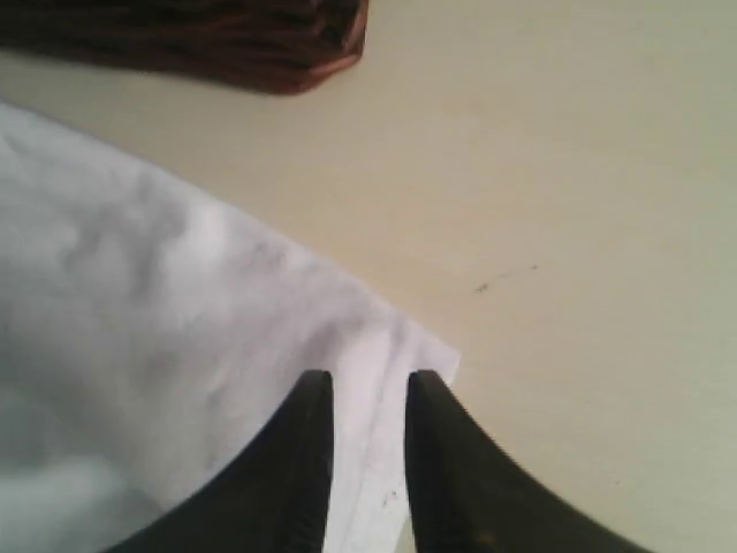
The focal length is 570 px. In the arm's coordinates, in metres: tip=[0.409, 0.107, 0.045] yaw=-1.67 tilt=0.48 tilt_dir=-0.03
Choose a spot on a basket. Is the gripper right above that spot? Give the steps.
Basket: pixel (280, 46)
Going straight down, the gripper lands at: (367, 380)
Gap right in the image ≈ -0.028 m
Gap up in the image ≈ 0.102 m
Image right, in the arm's axes = (cos(yaw), sin(yaw)) = (cos(-1.67), sin(-1.67)) = (-0.099, -0.995)
Image up, in the arm's axes = (-sin(yaw), cos(yaw)) = (0.995, -0.099)
Move = gap right × image right + gap up × image up = -0.028 × (-0.099, -0.995) + 0.102 × (0.995, -0.099) = (0.104, 0.018) m
Goal = tip + move = (0.409, 0.107) + (0.104, 0.018) = (0.513, 0.125) m
Distance to move = √(0.104² + 0.018²) = 0.106 m
Lined up (within 0.02 m)? 0.106 ≥ 0.02, so no
